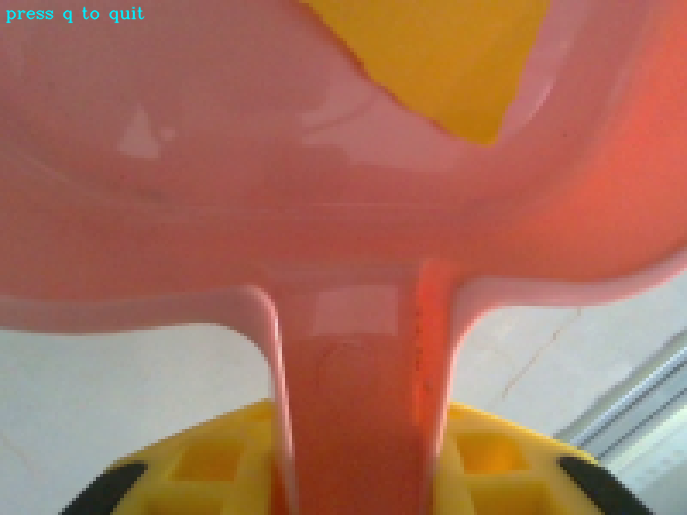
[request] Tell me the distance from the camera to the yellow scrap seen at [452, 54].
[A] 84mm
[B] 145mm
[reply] A
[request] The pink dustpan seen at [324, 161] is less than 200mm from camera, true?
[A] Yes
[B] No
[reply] A
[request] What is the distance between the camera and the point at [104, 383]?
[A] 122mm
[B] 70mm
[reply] A
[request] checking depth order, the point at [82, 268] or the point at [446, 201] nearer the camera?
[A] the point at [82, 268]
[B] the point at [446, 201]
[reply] A
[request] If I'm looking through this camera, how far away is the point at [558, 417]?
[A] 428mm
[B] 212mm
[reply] B
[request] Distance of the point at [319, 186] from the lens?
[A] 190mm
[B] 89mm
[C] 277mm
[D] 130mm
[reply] B
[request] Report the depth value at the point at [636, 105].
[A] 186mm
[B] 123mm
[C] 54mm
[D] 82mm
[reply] D
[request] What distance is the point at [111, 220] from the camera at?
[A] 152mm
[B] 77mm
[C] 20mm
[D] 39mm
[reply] B
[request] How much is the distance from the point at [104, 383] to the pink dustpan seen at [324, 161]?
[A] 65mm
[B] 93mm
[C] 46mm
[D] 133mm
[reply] B
